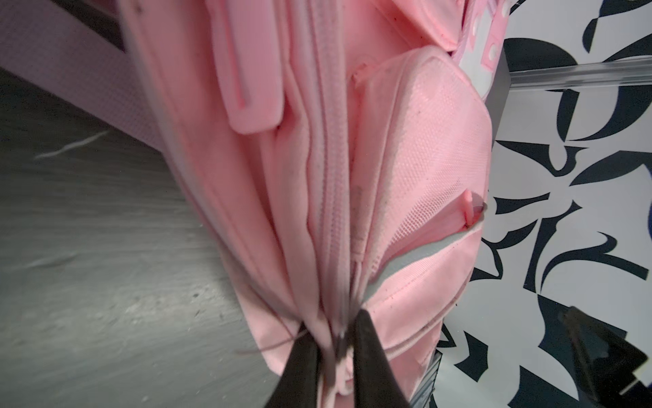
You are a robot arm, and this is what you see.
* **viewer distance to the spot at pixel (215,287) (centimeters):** 14.4
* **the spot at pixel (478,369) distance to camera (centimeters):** 59.5
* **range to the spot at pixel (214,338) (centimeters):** 15.1
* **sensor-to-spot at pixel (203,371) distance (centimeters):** 15.1
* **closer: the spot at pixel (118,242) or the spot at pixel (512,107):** spot at pixel (118,242)
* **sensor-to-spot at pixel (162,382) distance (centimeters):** 13.4
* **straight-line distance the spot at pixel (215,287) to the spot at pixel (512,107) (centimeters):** 76.5
